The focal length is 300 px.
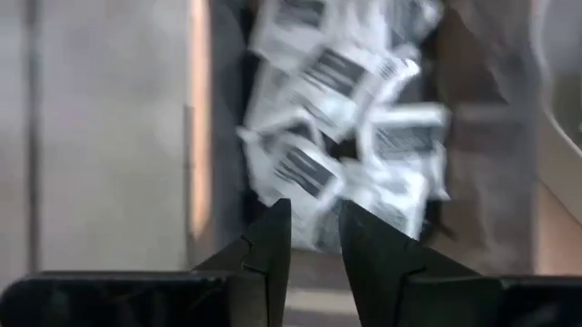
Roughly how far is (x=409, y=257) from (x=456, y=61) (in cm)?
14.6

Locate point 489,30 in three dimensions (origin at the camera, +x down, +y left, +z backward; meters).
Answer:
(-0.078, -0.112, -0.166)

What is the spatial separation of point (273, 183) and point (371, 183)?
54mm

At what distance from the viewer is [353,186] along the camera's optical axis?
159 mm

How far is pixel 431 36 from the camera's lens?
164 mm

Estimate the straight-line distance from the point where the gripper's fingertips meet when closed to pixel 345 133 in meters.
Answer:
0.066

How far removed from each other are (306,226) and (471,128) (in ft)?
0.352

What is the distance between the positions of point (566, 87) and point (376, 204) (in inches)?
4.57

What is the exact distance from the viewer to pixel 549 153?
0.153m

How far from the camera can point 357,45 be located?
0.550ft

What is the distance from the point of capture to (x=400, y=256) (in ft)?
0.215

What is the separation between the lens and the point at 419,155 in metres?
0.159

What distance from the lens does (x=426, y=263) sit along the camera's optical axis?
62 millimetres

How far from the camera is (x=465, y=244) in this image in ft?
0.550

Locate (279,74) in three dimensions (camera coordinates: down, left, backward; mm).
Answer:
(-54, 8, -173)

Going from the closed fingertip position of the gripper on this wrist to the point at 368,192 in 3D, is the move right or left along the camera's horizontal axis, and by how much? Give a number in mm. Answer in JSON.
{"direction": "right", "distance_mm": 31}

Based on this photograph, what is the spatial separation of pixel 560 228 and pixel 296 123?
15.5cm

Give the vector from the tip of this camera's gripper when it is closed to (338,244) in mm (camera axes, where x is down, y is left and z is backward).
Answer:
(24, -16, -55)

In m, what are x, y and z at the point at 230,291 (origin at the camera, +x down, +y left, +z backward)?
(0.014, 0.007, -0.034)

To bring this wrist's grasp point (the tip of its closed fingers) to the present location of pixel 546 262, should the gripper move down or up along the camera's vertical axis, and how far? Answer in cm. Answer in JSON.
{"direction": "down", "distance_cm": 3.3}

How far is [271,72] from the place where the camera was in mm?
176

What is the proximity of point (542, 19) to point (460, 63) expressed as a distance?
0.044 m
